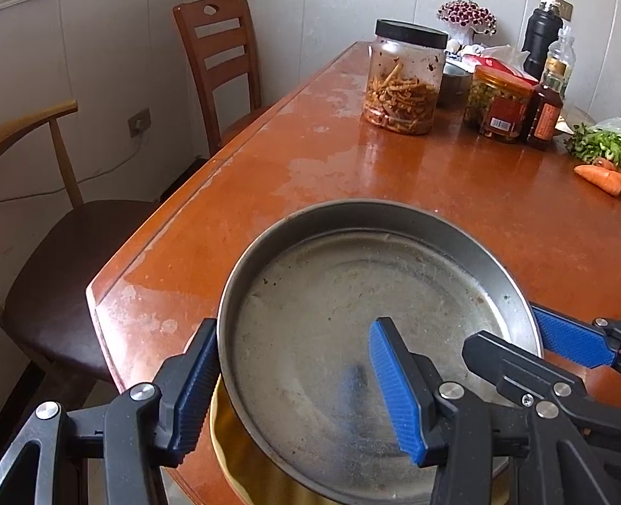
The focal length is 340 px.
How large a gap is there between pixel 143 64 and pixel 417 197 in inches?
43.81

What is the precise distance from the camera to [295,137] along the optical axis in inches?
14.55

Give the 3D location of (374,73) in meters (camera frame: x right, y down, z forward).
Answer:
(0.082, -0.222, 0.375)

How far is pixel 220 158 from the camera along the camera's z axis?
324 millimetres

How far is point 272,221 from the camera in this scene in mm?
256

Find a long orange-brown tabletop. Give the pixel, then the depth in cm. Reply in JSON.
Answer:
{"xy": [415, 183], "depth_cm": 31.5}

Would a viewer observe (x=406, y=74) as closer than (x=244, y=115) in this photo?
Yes

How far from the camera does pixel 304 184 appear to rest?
298mm

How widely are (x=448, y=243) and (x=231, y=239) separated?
0.486ft

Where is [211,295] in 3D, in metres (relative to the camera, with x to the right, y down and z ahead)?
(-0.060, 0.027, 0.202)

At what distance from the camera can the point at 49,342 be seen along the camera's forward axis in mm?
471

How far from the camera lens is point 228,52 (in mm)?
1090

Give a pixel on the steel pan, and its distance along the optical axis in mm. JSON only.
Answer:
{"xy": [359, 321], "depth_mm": 148}

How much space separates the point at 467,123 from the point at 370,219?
1.332ft

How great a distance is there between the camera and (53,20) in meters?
0.513

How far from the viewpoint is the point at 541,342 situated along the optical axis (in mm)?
121

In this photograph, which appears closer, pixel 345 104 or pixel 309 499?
pixel 309 499

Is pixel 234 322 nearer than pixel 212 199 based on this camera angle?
Yes

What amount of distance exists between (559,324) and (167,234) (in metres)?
0.252
